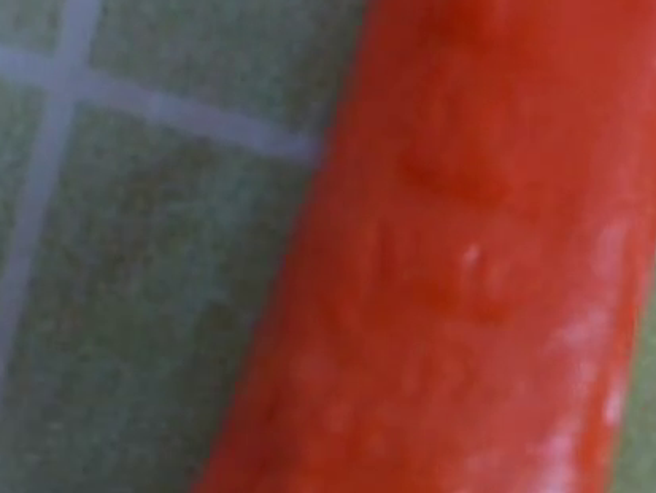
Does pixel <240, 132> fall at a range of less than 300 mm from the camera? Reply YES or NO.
YES.

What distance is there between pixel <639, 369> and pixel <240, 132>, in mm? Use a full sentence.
distance from pixel <639, 369> to pixel <240, 132> is roughly 40 mm

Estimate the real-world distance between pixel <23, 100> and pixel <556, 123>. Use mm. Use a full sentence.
From pixel <23, 100> to pixel <556, 123> it is 44 mm.

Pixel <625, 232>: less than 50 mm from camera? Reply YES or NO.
NO.

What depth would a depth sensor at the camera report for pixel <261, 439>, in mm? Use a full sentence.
In camera coordinates, pixel <261, 439> has a depth of 99 mm.

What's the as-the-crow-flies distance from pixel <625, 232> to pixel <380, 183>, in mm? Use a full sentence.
Pixel <625, 232> and pixel <380, 183> are 18 mm apart.

